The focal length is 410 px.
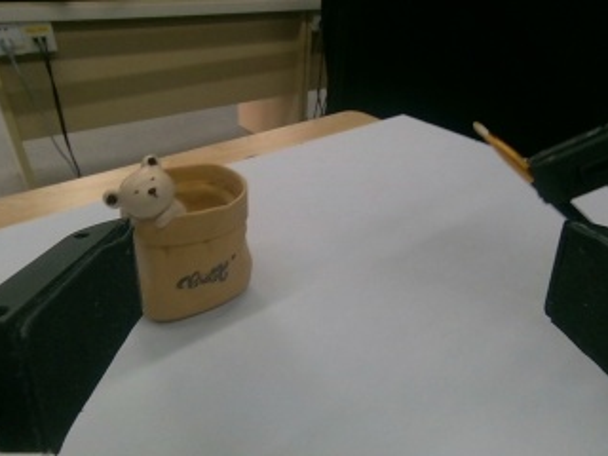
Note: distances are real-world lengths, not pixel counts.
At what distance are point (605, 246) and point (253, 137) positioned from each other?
53.1cm

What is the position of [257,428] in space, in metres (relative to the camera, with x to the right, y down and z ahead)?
(-0.024, 0.101, 0.207)

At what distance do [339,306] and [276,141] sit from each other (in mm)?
337

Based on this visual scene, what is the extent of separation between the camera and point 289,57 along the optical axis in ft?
6.04

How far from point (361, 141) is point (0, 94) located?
1285mm

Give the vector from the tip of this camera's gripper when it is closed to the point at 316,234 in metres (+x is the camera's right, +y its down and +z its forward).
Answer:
(0.002, 0.004, 0.241)

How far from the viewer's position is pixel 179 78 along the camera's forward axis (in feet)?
5.20

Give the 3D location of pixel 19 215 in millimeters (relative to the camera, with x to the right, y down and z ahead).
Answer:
(-274, -12, 391)

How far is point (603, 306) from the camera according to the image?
0.261 feet

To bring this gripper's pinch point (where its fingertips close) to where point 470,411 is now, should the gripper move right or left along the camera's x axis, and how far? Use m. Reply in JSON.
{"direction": "right", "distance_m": 0.081}

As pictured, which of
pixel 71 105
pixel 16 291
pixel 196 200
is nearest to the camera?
pixel 16 291

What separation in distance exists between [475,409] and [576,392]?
64 mm

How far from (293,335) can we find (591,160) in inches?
7.36

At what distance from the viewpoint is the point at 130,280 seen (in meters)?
0.09

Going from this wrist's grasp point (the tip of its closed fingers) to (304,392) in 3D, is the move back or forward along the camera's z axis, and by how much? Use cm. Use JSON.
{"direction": "forward", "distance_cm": 11.4}

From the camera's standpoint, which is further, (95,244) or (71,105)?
(71,105)

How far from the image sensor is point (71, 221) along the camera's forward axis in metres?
0.35

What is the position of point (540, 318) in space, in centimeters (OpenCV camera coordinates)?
(16.2, 6.2, 28.2)

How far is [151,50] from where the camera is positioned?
146.9 cm

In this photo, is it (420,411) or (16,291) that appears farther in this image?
(420,411)

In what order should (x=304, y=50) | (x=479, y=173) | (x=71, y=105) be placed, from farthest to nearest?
(x=304, y=50)
(x=71, y=105)
(x=479, y=173)

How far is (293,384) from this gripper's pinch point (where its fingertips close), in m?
0.15

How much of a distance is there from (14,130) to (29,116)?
0.217 ft

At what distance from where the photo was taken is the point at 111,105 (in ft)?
4.83

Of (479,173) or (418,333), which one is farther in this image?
(479,173)

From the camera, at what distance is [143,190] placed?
0.679ft

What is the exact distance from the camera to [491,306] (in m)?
0.29
